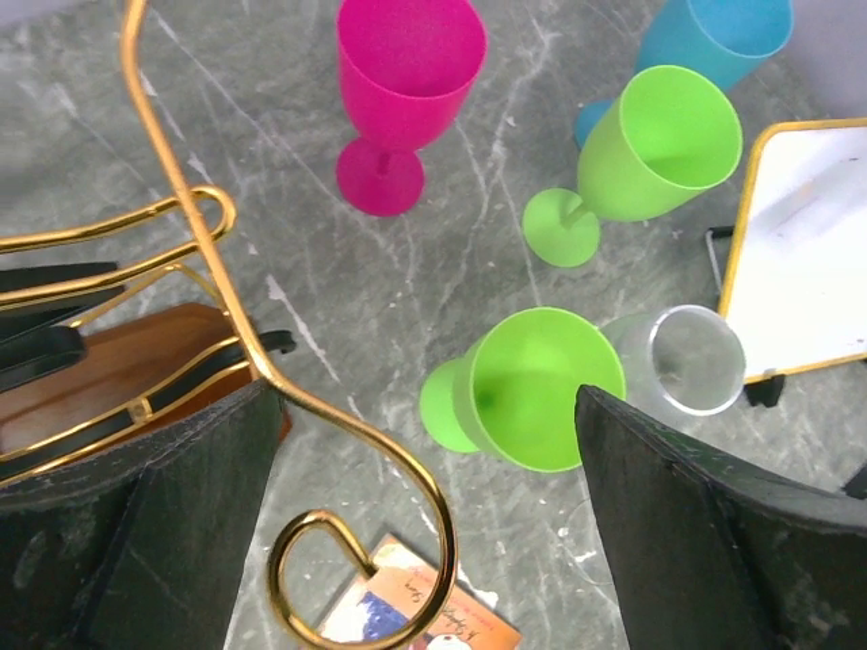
### Compute the lateral displacement of the lime green goblet located at (667, 142) from the center of the fingertips. (in centimetres) No need to be exact.
Right by 16 centimeters.

### What distance along the pointing axis separates the jaws from the pink goblet located at (411, 54), in centimetres? No need to be exact.
About 28 centimeters.

### Along the gripper's pointing direction, how far is the fingertip plane from the lime green goblet located at (667, 142), in centimetres? No need to be exact.
About 26 centimeters.

### Relative to my fingertips, how far to the side is the pink goblet located at (411, 54), in centimetres? No need to be exact.
Left by 2 centimeters.

